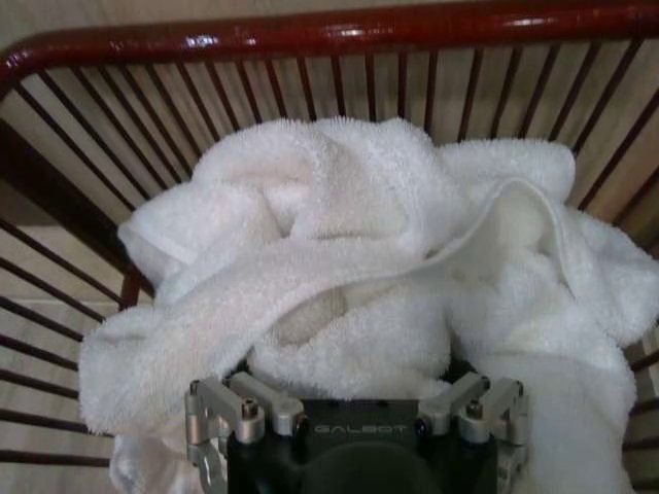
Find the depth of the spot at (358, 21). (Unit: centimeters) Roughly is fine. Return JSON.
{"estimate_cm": 18}
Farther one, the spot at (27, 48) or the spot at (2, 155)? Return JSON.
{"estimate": "spot at (2, 155)"}
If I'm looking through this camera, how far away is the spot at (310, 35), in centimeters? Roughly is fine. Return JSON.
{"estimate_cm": 18}
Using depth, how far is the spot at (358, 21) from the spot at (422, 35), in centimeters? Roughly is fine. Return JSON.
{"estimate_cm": 3}
